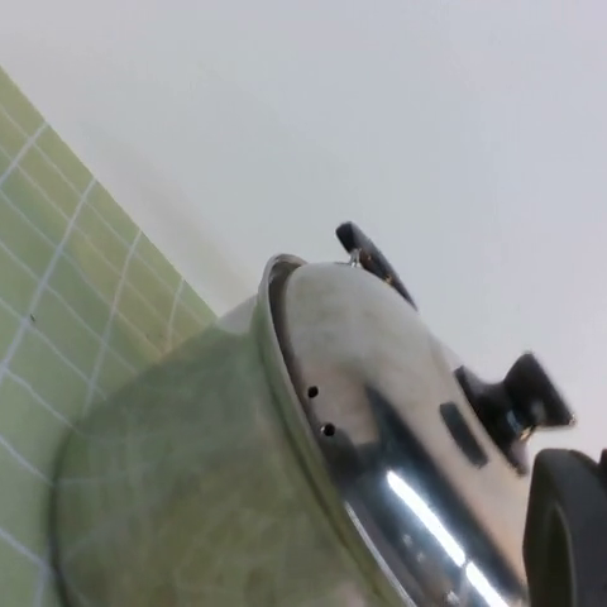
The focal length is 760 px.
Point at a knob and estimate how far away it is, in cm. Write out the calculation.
Location: (524, 404)
Endpoints: (484, 425), (551, 381)
Span in the image = √((551 − 484)² + (425 − 381)²) = 80 px
Physical span ≈ 3.5 cm
Distance from the camera = focal length × physical span / span in the image = 760 × 3.5 / 80 = 33.2 cm
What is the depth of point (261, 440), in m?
0.276
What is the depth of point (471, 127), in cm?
54.7
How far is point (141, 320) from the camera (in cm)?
51.1
